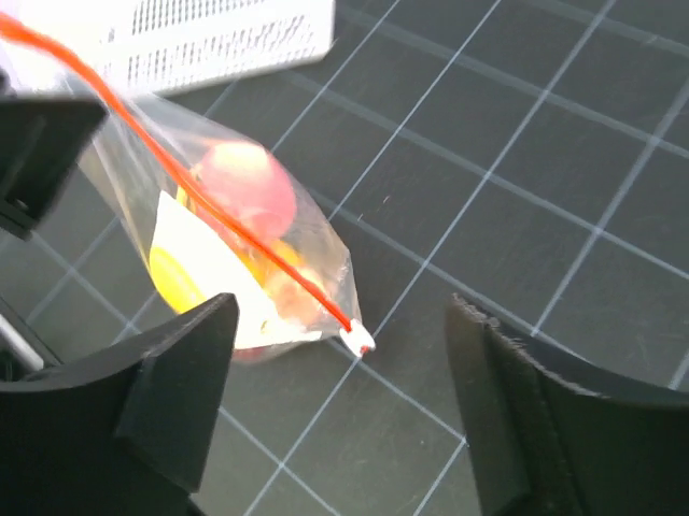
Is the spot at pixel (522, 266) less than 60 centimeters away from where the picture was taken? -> yes
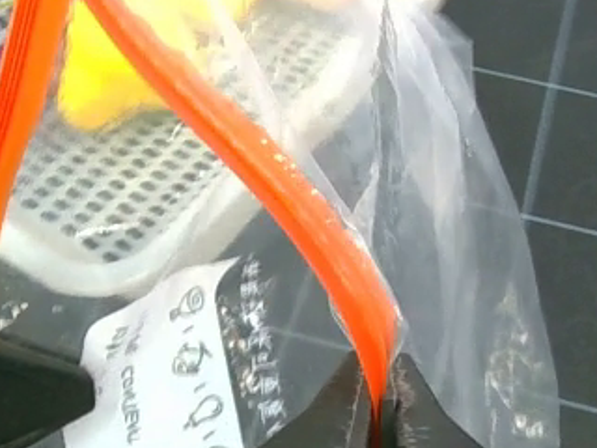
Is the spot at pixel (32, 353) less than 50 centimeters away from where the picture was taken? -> yes
